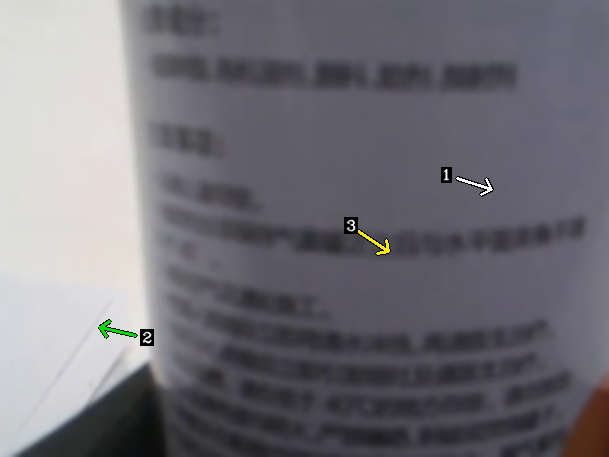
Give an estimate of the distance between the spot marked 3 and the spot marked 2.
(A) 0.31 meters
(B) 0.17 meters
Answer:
B
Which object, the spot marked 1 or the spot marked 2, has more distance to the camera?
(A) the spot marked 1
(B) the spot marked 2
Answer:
B
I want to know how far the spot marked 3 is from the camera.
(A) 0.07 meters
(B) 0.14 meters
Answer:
A
